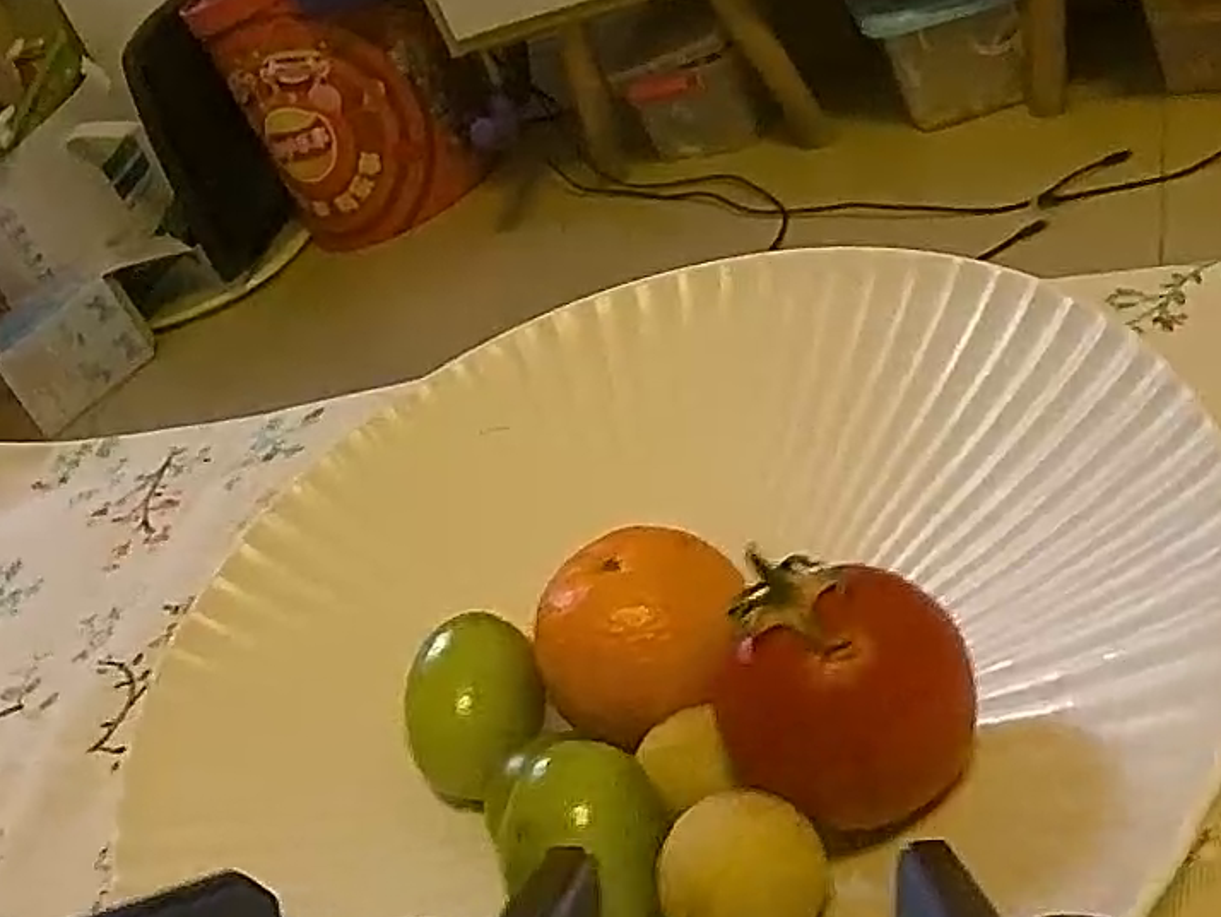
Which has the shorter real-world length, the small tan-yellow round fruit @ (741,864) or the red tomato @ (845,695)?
the small tan-yellow round fruit
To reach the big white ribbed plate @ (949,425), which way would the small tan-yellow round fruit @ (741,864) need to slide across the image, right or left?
right
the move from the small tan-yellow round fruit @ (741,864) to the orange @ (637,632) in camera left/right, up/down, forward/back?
left by 1.8 cm, up by 3.1 cm and forward by 4.1 cm
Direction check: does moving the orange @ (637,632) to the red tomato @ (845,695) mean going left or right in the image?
right
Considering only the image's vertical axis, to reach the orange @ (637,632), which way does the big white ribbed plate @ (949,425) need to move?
down
